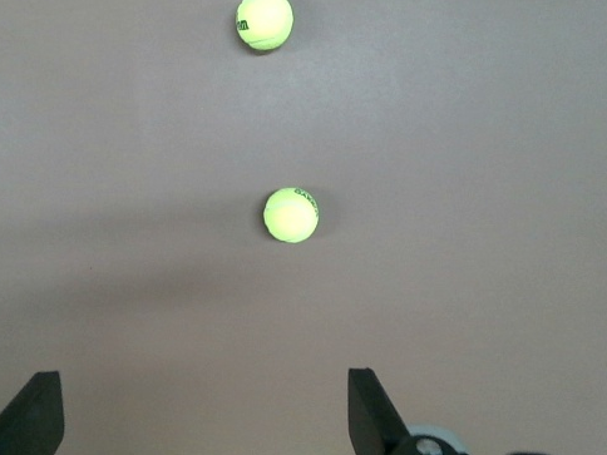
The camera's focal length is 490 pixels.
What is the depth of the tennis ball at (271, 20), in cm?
56.9
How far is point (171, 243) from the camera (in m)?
0.651
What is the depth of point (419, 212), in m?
0.635
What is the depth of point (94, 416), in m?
0.691
